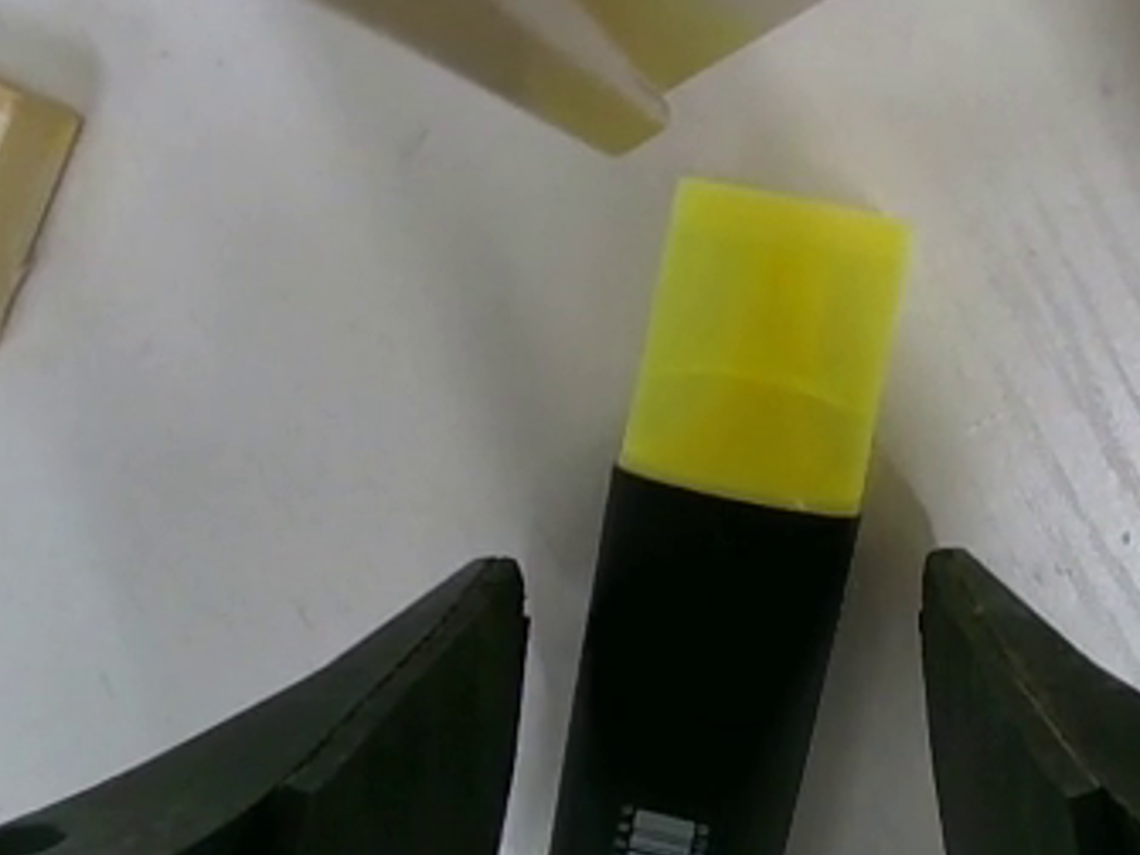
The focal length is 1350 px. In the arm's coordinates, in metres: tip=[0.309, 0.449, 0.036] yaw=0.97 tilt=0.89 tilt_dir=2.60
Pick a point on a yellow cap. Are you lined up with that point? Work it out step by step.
Yellow cap: at (757, 396)
Going straight down, the gripper lands at: (721, 578)
Gap right in the image ≈ 0.005 m
Gap up in the image ≈ 0.019 m
Image right, in the arm's axes = (cos(yaw), sin(yaw)) = (cos(0.97), sin(0.97)) = (0.565, 0.825)
Image up, in the arm's axes = (-sin(yaw), cos(yaw)) = (-0.825, 0.565)
Move = gap right * image right + gap up * image up = 0.005 * (0.565, 0.825) + 0.019 * (-0.825, 0.565) = (-0.013, 0.015) m
New position = tip + move = (0.309, 0.449) + (-0.013, 0.015) = (0.296, 0.464) m
Distance to move = sqrt((-0.013)^2 + 0.015^2) = 0.01985 m
Lined up (within 0.02 m)? 0.01985 < 0.02, so yes
